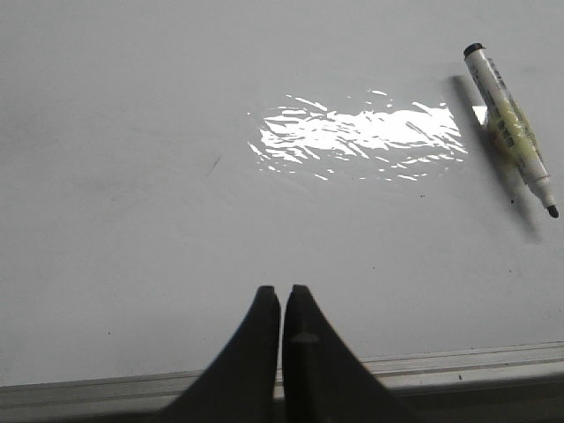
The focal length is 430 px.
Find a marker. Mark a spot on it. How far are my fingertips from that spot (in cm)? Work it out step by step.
Where the fingertips would meet: at (281, 317), depth ≈ 11.6 cm
Marker: at (509, 122), depth ≈ 29.0 cm
Ahead = object depth − fingertip depth = 29.0 − 11.6 = 17.4 cm
Right of the fingertips ≈ 15.1 cm
Down from the fingertips ≈ -8.0 cm
Distance = √(ahead² + right² + down²) = √(17.4² + 15.1² + (-8.0)²) = 24.4 cm
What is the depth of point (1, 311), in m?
0.24
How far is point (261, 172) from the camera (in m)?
0.30
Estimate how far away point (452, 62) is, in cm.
34.7
